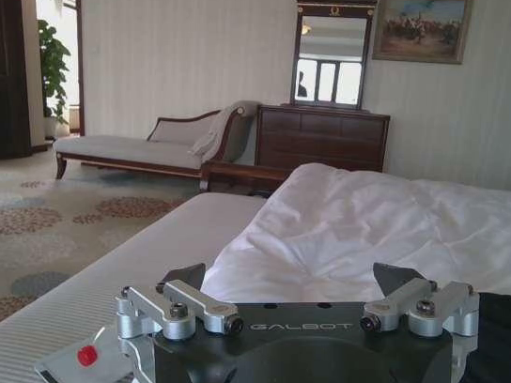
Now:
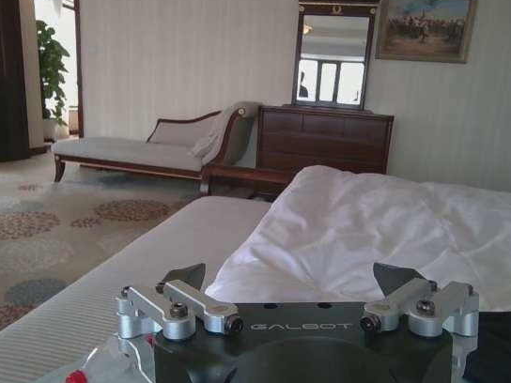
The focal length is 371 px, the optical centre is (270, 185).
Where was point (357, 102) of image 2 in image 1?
[355, 102]
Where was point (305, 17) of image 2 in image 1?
[304, 18]
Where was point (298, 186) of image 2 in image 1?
[294, 182]
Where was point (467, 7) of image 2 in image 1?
[462, 9]
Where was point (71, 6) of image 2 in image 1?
[73, 5]
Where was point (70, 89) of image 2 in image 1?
[71, 88]
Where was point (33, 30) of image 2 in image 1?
[35, 29]
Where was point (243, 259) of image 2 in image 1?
[240, 248]
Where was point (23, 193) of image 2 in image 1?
[26, 190]
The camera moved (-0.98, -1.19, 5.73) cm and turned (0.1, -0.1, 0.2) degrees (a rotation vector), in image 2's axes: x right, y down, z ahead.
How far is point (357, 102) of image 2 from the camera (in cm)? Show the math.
Same point in image 1: (355, 102)
Lens distortion: small
With the camera's turn undone = (355, 102) rotated by (-0.1, 0.1, -0.2) degrees = (355, 102)
Shift in x = 355 - 357 = -2 px, too small to triangulate
Depth by eye: about 352.9 cm
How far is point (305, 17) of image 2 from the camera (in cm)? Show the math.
Same point in image 1: (304, 18)
Lens distortion: small
With the camera's turn undone = (304, 18) rotated by (-0.1, 0.1, -0.2) degrees = (304, 19)
Shift in y = 19 - 17 = 2 px, too small to triangulate
Depth by eye: about 344.9 cm
